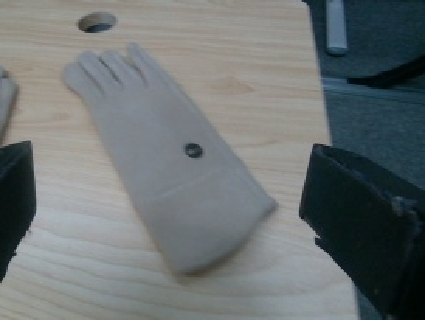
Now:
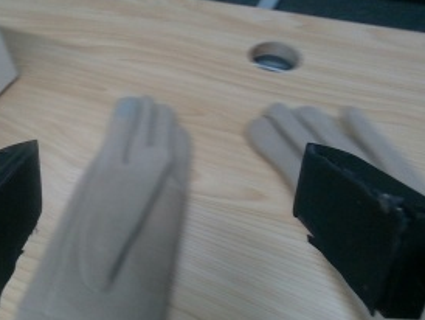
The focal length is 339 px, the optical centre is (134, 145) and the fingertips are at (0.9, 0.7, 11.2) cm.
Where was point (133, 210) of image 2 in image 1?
out of view
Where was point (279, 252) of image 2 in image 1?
[74, 148]
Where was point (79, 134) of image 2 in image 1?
out of view
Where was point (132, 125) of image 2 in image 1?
out of view
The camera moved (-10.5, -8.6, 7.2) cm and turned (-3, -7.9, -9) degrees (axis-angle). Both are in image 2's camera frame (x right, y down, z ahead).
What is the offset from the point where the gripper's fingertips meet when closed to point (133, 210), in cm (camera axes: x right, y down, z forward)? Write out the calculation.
In image 1: out of view, so can't triangulate
Estimated depth ≈ 23.7 cm
Right of the camera = (x - centre x) × depth / focal length = (133 - 134) × 23.7 / 339 = -0.1 cm
Down from the camera = (y - centre y) × depth / focal length = (210 - 145) × 23.7 / 339 = 4.5 cm
From the fingertips = (right, down, depth) - fingertips = (-0.1, 4.5, 23.7) - (0.9, 0.7, 11.2) = (-1.0, 3.8, 12.5) cm
Between the fingers? no
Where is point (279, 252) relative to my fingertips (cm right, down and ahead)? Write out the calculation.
In image 1: (74, 148)
Lens distortion: small
Without the rotation = (74, 148) rotated by (3, 7.9, 9) degrees = (123, 125)
Shift in x = 123 - 279 = -156 px
Pixels from centre = 123 - 134 = -11 px
Depth = (focal length × move right - pixels from centre × move ahead) / shift = (339 × (-10.5) - (-11) × 7.2) / (-156) = (-3559.5 - (-79.2)) / (-156) = -3480.3 / (-156) = 22.3 cm
Right of the camera ≈ 9.7 cm
Down from the camera ≈ 7.1 cm
From the fingertips = (right, down, depth) - fingertips = (9.7, 7.1, 22.3) - (0.9, 0.7, 11.2) = (8.8, 6.4, 11.1) cm
Between the fingers? no
